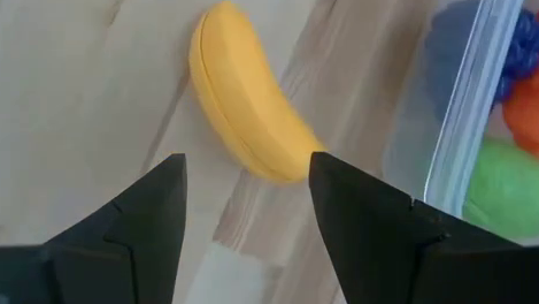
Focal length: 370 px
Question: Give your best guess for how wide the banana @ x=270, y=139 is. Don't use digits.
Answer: three centimetres

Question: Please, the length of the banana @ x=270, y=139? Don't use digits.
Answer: eight centimetres

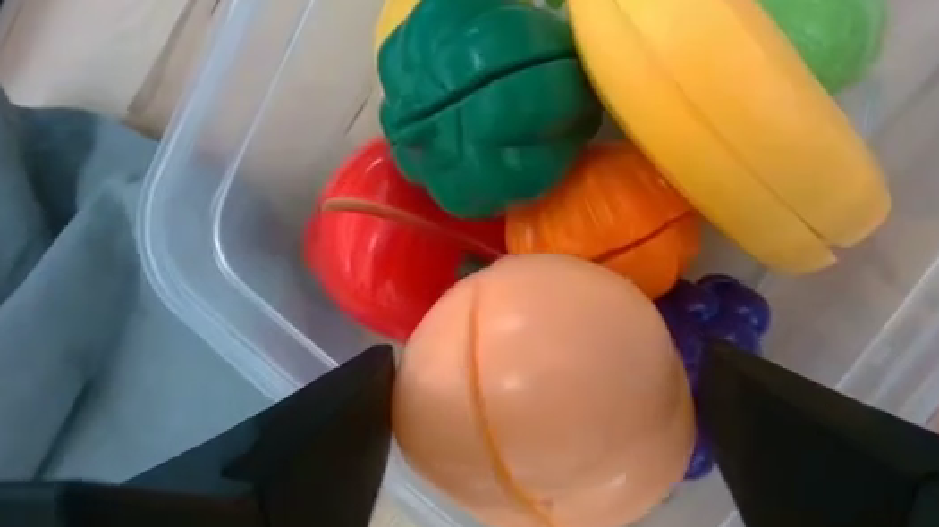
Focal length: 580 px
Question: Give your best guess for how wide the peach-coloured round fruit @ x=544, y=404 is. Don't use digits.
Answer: five centimetres

